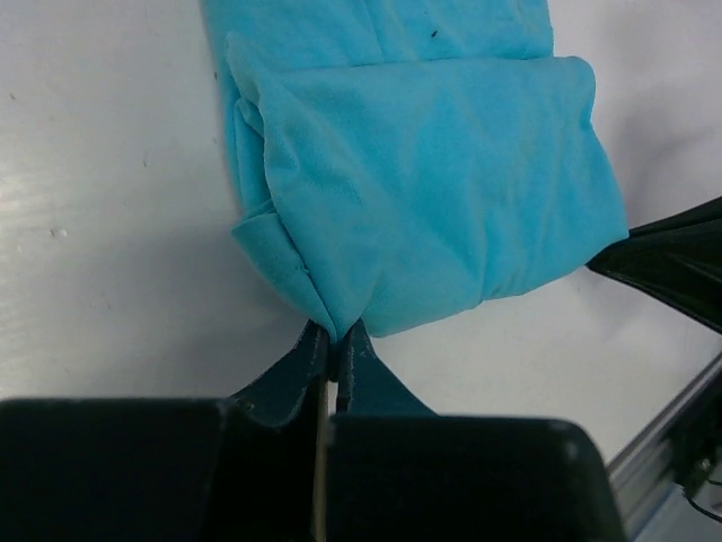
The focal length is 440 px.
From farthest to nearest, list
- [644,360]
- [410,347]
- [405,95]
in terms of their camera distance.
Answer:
[644,360] → [410,347] → [405,95]

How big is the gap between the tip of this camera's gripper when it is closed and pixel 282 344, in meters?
0.04

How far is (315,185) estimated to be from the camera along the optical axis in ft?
0.49

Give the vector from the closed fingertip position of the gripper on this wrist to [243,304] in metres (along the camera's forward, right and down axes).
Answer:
(0.016, -0.038, -0.006)

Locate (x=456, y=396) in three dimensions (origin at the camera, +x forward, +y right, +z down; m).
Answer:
(0.230, 0.051, 0.064)

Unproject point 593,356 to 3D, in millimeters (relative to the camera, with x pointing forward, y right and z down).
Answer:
(303, 162, 57)

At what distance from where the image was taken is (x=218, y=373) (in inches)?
6.34

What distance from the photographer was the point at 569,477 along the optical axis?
0.100 feet

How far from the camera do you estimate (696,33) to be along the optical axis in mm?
375

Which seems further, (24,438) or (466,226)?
(466,226)

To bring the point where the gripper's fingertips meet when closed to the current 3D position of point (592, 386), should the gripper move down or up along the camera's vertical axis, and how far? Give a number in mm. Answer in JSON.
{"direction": "down", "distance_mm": 60}

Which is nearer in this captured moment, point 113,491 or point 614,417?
point 113,491

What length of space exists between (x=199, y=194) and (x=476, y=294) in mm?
117

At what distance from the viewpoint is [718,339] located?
0.43 metres

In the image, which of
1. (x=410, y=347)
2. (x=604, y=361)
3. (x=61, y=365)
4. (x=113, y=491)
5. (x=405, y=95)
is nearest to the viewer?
(x=113, y=491)

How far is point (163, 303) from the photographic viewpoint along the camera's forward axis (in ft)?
0.49

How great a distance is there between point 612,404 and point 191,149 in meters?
0.33

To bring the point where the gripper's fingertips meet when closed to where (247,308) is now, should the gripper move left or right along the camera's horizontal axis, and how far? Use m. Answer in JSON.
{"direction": "left", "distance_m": 0.036}

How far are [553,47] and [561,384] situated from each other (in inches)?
7.94

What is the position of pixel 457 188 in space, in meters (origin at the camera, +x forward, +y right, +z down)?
(0.186, 0.041, -0.036)

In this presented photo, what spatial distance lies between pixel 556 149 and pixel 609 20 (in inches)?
6.03

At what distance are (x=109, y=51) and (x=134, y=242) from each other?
61mm

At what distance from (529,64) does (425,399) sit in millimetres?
174

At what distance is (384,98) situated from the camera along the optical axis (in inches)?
6.73

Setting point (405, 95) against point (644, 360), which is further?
point (644, 360)

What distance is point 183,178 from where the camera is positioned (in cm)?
15.2

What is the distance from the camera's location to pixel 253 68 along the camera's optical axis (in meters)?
0.15
